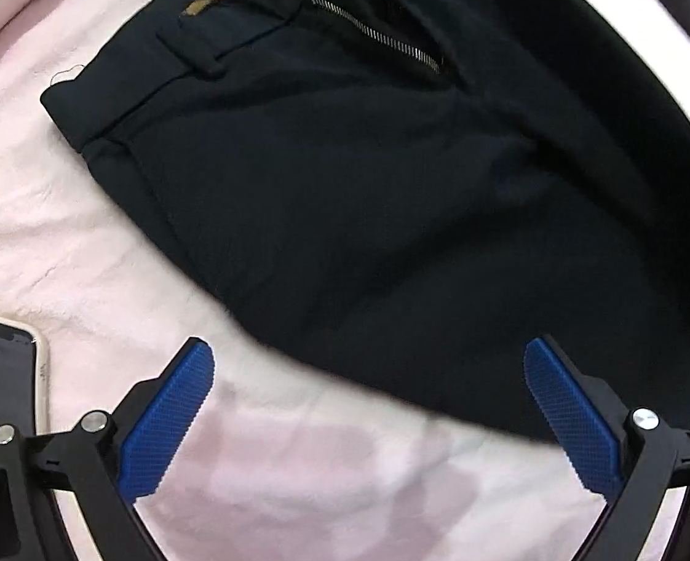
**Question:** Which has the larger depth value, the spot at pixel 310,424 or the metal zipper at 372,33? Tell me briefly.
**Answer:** The metal zipper at 372,33 is deeper.

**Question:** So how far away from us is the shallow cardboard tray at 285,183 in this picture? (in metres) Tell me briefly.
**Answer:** This photo doesn't show any shallow cardboard tray.

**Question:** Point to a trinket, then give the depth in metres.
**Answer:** I'd need a view that shows the trinket, and this one doesn't.

